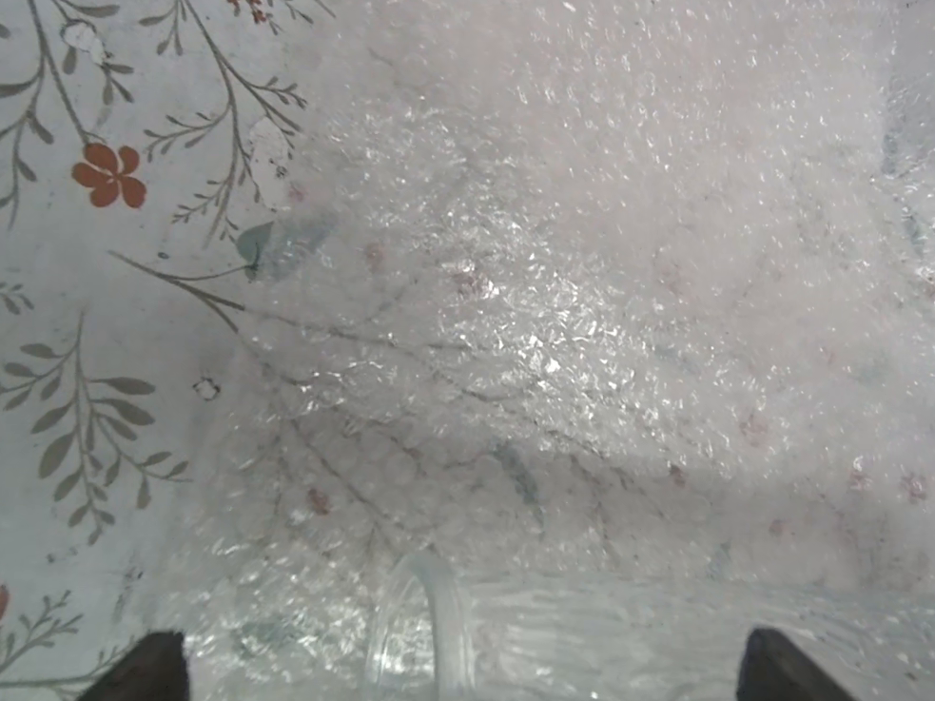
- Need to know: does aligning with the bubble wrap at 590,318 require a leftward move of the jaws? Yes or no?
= No.
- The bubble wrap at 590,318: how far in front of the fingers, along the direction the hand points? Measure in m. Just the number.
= 0.133
